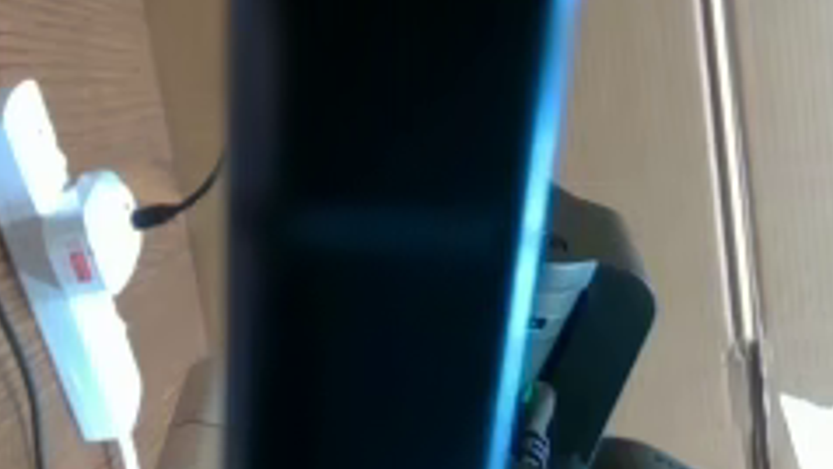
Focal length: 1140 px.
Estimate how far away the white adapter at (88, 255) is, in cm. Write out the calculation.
True span ≈ 6.5 cm
Edges: (23, 281), (140, 235)
Span in pixels = sqrt((140 - 23)^2 + (281 - 235)^2) = 126 px
Depth = focal length * true span / span in pixels = 1140 * 6.5 / 126 = 58.8 cm
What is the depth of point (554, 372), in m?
0.25
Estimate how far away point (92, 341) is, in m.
0.62
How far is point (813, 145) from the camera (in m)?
0.88
